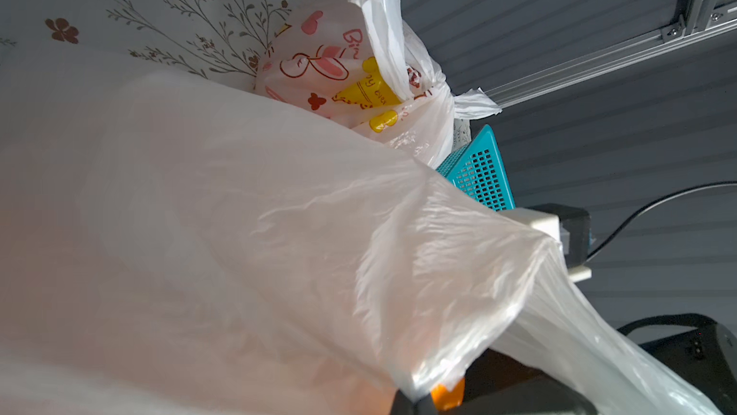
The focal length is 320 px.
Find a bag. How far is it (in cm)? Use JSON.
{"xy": [348, 66], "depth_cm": 31.2}
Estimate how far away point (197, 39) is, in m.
0.30
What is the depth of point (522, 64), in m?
0.70
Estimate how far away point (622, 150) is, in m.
0.67
